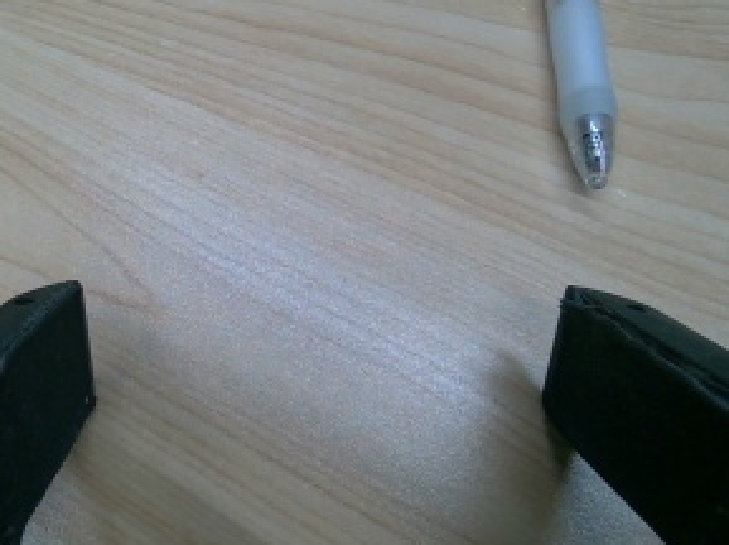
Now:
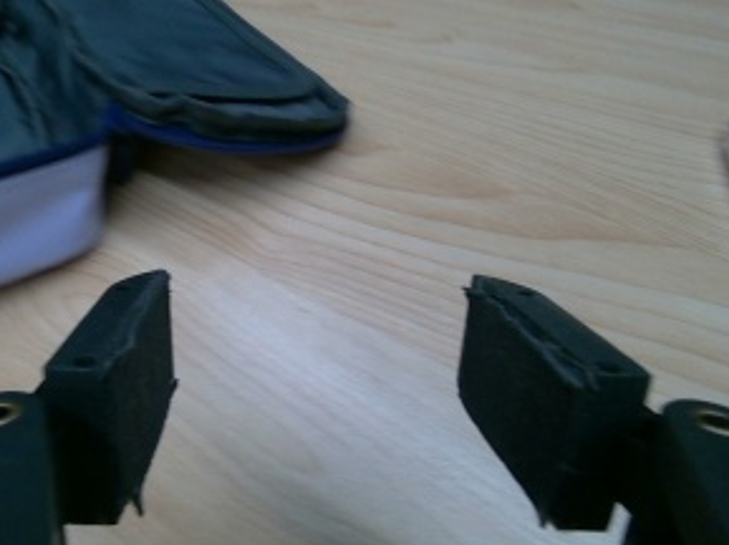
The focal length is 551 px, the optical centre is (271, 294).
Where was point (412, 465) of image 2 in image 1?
[95, 195]
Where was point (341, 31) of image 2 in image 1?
out of view
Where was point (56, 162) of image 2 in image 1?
out of view
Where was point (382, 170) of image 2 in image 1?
out of view
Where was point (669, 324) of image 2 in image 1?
[427, 41]
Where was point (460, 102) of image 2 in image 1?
out of view
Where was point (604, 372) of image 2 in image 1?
on the gripper
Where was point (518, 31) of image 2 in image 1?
out of view
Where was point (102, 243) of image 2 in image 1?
out of view
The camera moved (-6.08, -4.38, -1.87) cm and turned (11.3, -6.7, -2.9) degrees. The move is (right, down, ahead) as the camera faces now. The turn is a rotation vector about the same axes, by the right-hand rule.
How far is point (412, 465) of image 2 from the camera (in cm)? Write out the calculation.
Same point in image 1: (95, 195)
Lens distortion: small
Without the rotation = (95, 195) rotated by (-11.3, 6.7, 2.9) degrees = (168, 299)
Disparity in x = 168 - 412 = -244 px
Pixels from centre = 168 - 271 = -103 px
Depth = (focal length * move right - pixels from centre * move ahead) / disparity = (551 * (-6.08) - (-103) * (-1.87)) / (-244) = (-3350.08 - 192.61) / (-244) = -3542.69 / (-244) = 14.5 cm
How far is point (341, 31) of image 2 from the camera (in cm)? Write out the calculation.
Same point in image 1: out of view, so can't triangulate
Estimated depth: about 29.1 cm
